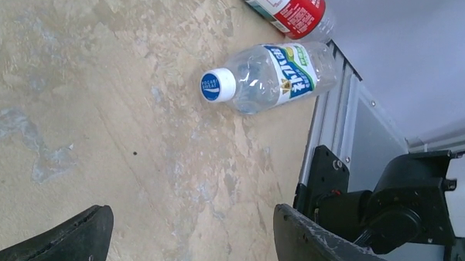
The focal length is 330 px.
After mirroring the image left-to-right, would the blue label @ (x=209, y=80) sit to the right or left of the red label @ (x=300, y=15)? Right
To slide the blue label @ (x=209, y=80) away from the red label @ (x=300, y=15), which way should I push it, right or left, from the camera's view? Left
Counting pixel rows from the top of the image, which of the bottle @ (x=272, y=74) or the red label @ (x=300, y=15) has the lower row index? The red label
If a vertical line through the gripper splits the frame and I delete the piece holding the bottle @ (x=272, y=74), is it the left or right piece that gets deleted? Right
